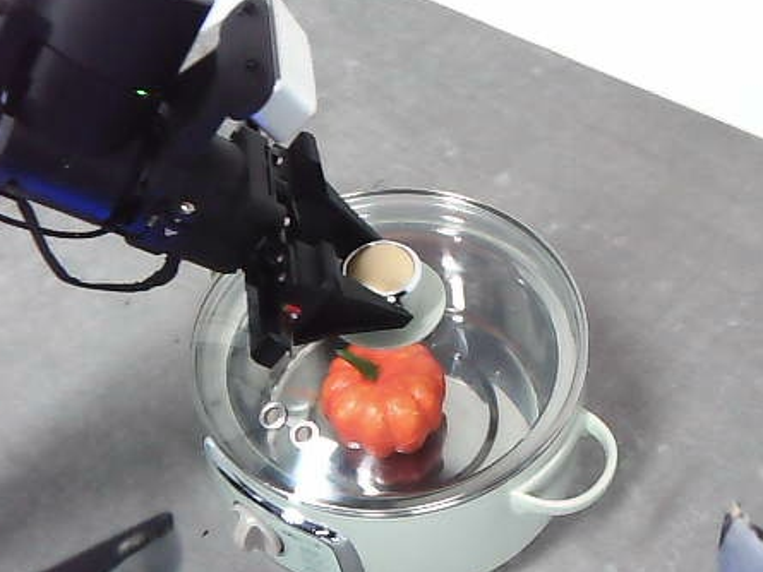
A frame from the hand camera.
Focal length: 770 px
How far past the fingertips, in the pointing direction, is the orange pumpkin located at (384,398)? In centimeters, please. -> About 33.0 cm.
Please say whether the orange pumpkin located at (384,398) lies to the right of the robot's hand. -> Nope.
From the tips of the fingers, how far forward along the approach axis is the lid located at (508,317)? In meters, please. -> About 0.399 m.
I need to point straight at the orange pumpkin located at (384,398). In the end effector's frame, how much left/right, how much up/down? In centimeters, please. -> 4.1 cm to the left; 11.0 cm down.
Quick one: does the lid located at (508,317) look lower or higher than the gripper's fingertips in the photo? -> Higher.
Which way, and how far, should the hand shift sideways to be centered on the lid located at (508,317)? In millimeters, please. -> 40 mm to the right.
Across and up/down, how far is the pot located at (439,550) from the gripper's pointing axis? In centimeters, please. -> 0.7 cm to the left; 17.6 cm down.
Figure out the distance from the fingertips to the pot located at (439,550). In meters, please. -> About 0.316 m.
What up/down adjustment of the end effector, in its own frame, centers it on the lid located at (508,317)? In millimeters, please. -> 77 mm down.
